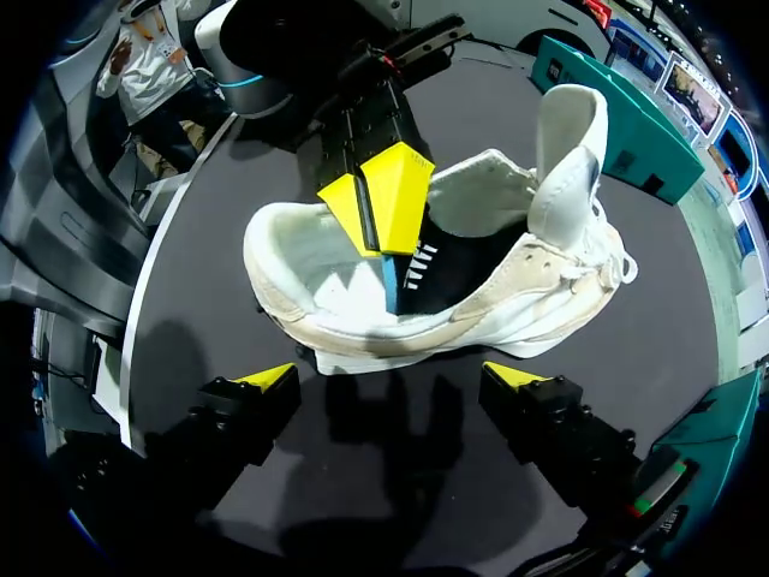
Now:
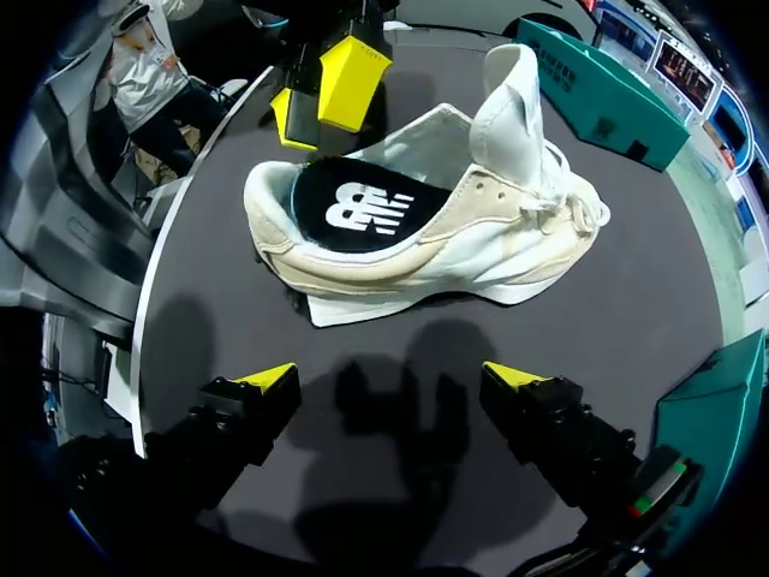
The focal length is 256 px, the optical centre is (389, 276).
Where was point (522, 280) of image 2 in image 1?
[543, 338]
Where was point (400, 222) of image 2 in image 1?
[423, 278]
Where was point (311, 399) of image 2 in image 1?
[310, 444]
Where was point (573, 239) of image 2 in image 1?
[597, 295]
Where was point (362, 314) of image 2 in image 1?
[373, 366]
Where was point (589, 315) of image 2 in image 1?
[599, 364]
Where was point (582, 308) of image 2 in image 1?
[593, 357]
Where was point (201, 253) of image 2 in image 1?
[194, 269]
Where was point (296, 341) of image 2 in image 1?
hidden
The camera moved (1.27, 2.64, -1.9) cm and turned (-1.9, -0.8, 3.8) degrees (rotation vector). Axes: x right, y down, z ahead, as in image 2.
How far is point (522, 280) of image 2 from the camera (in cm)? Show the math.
Same point in image 1: (543, 338)
Lens distortion: too large to triangulate
Estimated depth ~ 16.1 cm
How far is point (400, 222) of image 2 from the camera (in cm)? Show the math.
Same point in image 1: (423, 278)
Lens distortion: small
With the camera's turn undone = (423, 278) rotated by (1.9, 0.8, -3.8) degrees = (426, 267)
Disparity in y = 267 - 222 = 45 px
Pixels from centre = 267 - 276 = -9 px
Depth = (focal length * move down - pixels from centre * move ahead) / disparity = (256 * 2.64 - (-9) * (-1.9)) / 45 = (675.84 - 17.1) / 45 = 658.74 / 45 = 14.6 cm
